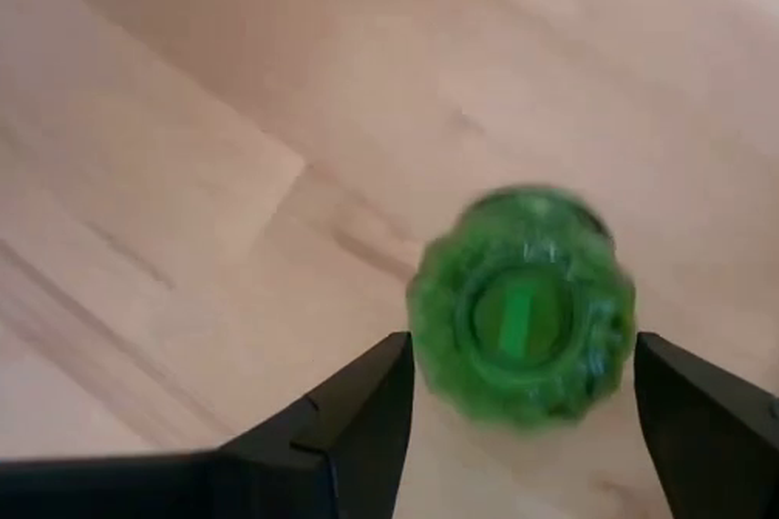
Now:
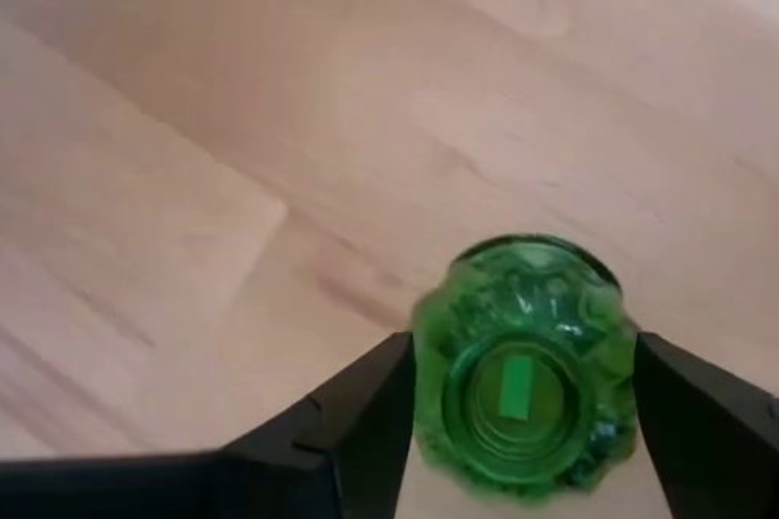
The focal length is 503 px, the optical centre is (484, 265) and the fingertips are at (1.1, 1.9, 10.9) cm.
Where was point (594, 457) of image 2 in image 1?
[584, 389]
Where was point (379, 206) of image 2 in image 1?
[394, 165]
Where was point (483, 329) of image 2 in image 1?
[490, 263]
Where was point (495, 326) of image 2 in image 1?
[501, 262]
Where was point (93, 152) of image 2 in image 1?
[117, 103]
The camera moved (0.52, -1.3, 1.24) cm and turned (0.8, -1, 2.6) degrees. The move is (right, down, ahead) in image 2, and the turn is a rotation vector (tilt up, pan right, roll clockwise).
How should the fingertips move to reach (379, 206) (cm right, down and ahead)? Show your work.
Match in image 1: (394, 165)
Lens distortion: small
With the camera's turn undone = (394, 165) rotated by (-0.8, 1, -2.6) degrees = (399, 177)
Shift in y = 177 - 206 = -29 px
Pixels from centre = 177 - 265 = -88 px
Depth = (focal length * move down - pixels from centre * move ahead) / shift = (503 * (-1.3) - (-88) * 1.24) / (-29) = (-653.9 - (-109.12)) / (-29) = -544.78 / (-29) = 18.8 cm
Right of the camera = (x - centre x) * depth / focal length = (379 - 484) * 18.8 / 503 = -3.9 cm
Down from the camera = (y - centre y) * depth / focal length = (206 - 265) * 18.8 / 503 = -2.2 cm
Offset = (right, down, depth) - fingertips = (-3.9, -2.2, 18.8) - (1.1, 1.9, 10.9) = (-5.0, -4.1, 7.9) cm
Would closing now pinch that exact spot? no
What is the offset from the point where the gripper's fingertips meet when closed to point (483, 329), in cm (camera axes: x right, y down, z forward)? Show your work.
Match in image 1: (490, 263)
Lens distortion: small
With the camera's turn undone = (490, 263) rotated by (-0.8, 1, -2.6) degrees = (499, 270)
Shift in y = 270 - 329 = -59 px
Pixels from centre = 270 - 265 = 5 px
Depth = (focal length * move down - pixels from centre * move ahead) / shift = (503 * (-1.3) - 5 * 1.24) / (-59) = (-653.9 - 6.2) / (-59) = -660.1 / (-59) = 11.2 cm
Right of the camera = (x - centre x) * depth / focal length = (483 - 484) * 11.2 / 503 = 0.0 cm
Down from the camera = (y - centre y) * depth / focal length = (329 - 265) * 11.2 / 503 = 1.4 cm
Offset = (right, down, depth) - fingertips = (0.0, 1.4, 11.2) - (1.1, 1.9, 10.9) = (-1.1, -0.5, 0.3) cm
Would closing now pinch that exact spot? yes
